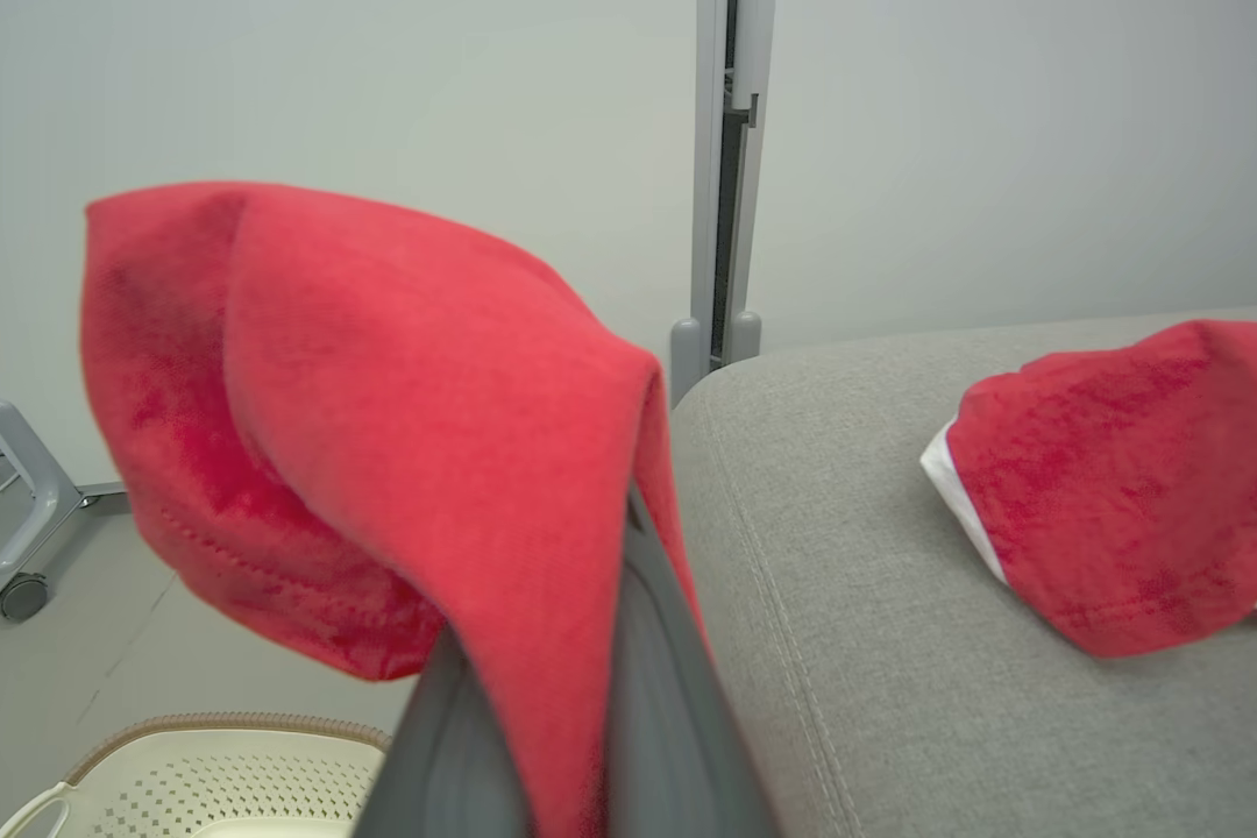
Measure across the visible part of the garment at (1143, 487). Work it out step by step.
Real size: about 11.1 cm
Edge pixels: (1111, 350), (1181, 643)
Size in pixels = sqrt((1181 - 1111)^2 + (643 - 350)^2) = 301 px
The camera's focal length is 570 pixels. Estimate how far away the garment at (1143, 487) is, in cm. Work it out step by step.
Depth = focal length * real size / size in pixels = 570 * 11.1 / 301 = 21.0 cm
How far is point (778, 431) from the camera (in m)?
0.38
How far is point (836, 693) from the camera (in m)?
0.24
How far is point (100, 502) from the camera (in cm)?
93.7
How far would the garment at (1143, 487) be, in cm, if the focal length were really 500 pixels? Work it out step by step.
Depth = focal length * real size / size in pixels = 500 * 11.1 / 301 = 18.4 cm
